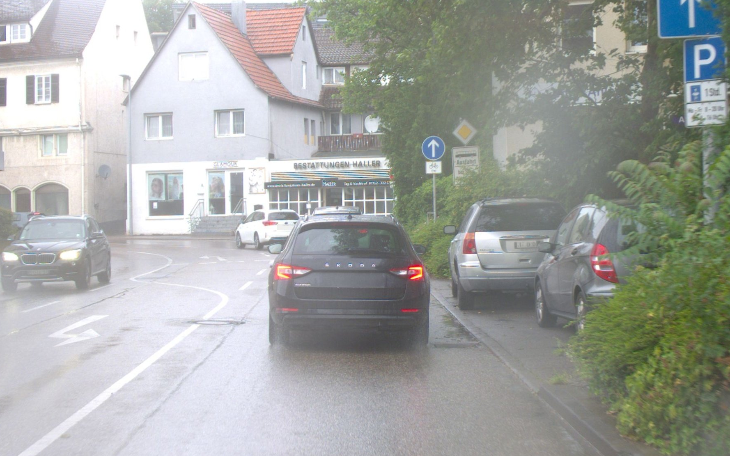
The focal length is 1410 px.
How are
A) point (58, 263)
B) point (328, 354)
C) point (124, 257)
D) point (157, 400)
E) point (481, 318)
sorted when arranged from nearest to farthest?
1. point (157, 400)
2. point (328, 354)
3. point (481, 318)
4. point (58, 263)
5. point (124, 257)

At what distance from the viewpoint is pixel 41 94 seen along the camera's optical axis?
7354 centimetres

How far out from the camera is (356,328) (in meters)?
14.5

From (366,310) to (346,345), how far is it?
75 centimetres

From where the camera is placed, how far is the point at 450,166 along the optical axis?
35.2 metres

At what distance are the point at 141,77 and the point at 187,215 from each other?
437 inches

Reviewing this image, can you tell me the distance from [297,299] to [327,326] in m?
0.41

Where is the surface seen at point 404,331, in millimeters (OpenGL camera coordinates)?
(404, -1057, -14529)

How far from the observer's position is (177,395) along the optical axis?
1142 centimetres

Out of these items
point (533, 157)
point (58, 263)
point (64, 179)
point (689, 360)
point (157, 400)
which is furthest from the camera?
point (64, 179)

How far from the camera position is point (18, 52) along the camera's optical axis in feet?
242

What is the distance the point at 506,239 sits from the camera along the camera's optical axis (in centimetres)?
2074

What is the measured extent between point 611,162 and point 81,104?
4982 centimetres

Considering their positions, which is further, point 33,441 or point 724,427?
point 33,441

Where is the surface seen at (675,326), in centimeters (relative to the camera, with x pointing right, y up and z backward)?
(200, -63, -909)

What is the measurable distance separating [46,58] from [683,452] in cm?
6820

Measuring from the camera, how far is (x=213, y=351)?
1508 centimetres

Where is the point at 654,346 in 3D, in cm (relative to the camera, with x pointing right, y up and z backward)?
(183, -74, -890)

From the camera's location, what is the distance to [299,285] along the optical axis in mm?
14552

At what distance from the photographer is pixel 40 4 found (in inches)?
2982

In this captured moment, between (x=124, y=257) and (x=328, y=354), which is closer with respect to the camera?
(x=328, y=354)

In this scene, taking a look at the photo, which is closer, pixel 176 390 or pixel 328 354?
pixel 176 390

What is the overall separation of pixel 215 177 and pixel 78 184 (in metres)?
8.04
